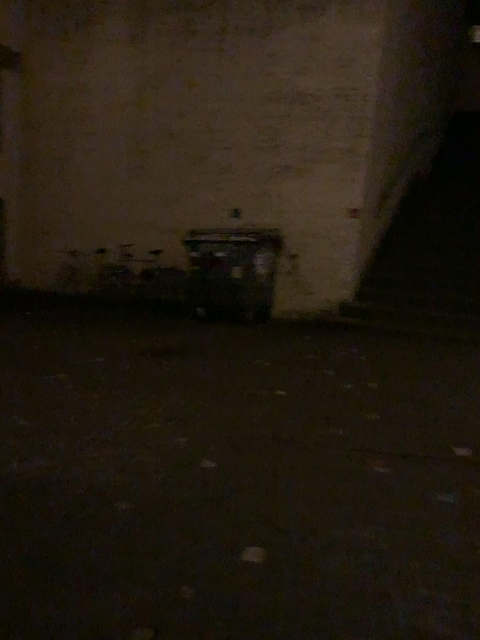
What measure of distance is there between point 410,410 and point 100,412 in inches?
95.8

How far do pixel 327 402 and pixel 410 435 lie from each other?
31.1 inches

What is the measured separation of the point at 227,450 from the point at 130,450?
62cm

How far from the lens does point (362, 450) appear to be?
11.6ft

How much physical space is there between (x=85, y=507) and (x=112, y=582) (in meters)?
0.63

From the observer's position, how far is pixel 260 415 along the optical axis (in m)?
4.12

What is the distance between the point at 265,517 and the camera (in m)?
2.61

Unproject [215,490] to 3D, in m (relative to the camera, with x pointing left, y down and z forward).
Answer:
(0.13, 0.96, 2.87)

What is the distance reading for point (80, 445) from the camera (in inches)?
134

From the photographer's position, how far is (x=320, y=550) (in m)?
2.35

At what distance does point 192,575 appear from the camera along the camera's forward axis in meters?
2.13

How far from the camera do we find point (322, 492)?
2.91 metres

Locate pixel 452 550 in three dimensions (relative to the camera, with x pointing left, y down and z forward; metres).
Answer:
(-0.97, 1.07, 2.40)

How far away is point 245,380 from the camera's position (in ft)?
16.1

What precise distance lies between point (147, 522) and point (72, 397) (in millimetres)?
2019

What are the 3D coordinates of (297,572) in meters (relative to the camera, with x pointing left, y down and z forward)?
(-0.24, 1.07, 2.18)

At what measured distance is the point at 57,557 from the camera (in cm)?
221

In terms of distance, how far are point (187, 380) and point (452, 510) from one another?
2662 millimetres
